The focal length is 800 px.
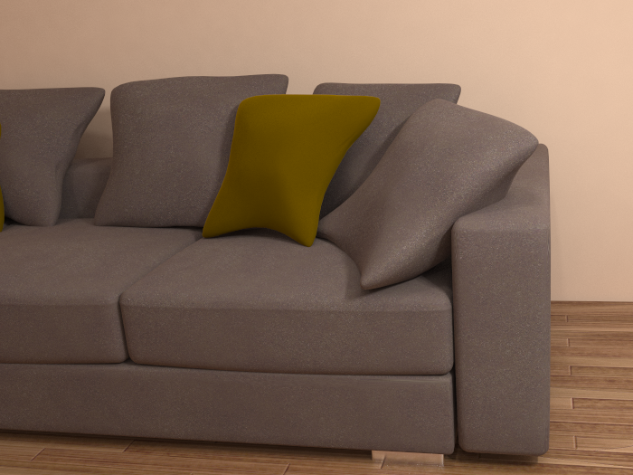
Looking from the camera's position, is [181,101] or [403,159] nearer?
[403,159]

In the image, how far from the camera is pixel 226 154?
3.08m

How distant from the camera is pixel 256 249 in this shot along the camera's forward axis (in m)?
2.72

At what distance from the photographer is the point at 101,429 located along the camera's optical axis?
8.63 ft

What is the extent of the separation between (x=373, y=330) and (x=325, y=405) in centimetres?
30

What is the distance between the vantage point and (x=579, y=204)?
344 cm

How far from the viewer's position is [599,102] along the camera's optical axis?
331 cm

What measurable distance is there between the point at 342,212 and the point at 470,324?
653mm

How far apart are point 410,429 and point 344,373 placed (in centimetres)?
26

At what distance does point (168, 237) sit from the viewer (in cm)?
305

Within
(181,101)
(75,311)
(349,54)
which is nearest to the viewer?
(75,311)

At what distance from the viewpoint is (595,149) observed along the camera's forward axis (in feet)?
11.0

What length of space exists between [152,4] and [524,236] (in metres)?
2.32

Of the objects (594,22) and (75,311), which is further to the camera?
(594,22)

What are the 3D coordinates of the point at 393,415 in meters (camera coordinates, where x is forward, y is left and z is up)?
(2.34, -0.23, -0.52)

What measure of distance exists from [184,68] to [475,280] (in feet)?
6.89

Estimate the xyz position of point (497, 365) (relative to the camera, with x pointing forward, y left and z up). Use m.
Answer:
(2.21, -0.51, -0.36)

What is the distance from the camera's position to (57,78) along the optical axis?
3.94 metres

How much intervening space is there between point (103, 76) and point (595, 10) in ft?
7.32

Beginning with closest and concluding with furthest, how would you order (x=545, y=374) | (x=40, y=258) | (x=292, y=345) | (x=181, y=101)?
(x=545, y=374)
(x=292, y=345)
(x=40, y=258)
(x=181, y=101)

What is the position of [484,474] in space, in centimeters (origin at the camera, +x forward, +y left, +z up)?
(231, -49, -69)

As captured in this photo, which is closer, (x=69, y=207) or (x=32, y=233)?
(x=32, y=233)

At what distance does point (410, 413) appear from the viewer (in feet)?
7.61
